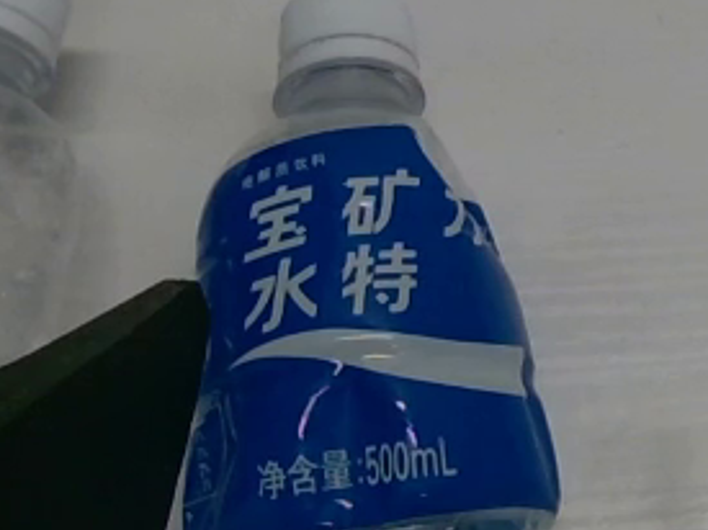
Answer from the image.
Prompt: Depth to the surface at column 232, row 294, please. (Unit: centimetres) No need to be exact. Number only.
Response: 18

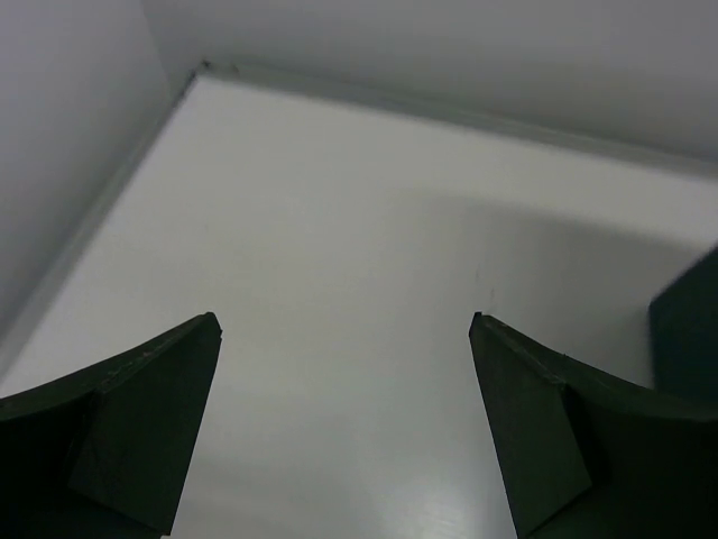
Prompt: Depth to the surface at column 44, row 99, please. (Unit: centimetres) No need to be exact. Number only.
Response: 42

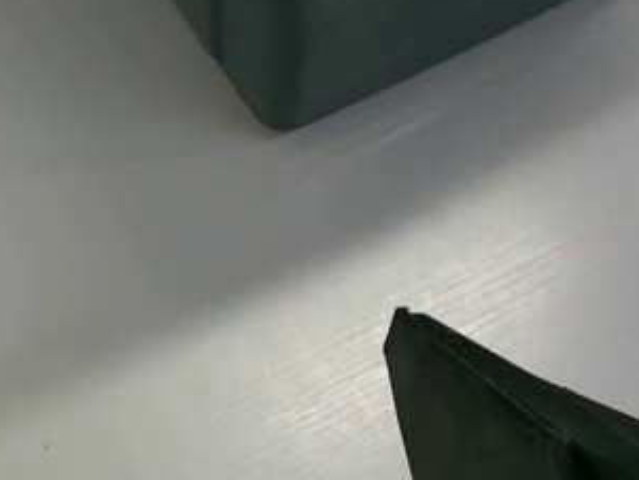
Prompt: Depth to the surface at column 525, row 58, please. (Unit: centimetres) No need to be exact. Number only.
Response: 38

